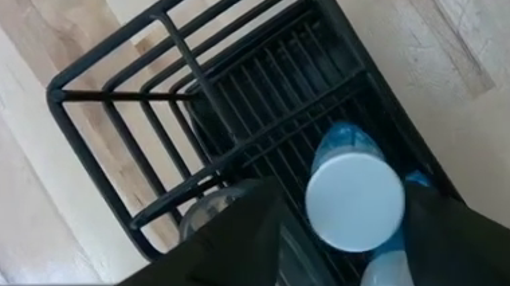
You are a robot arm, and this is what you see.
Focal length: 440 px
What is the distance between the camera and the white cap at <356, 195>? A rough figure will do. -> Around 10 cm.
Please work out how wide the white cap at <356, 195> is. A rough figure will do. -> Around 2 cm.
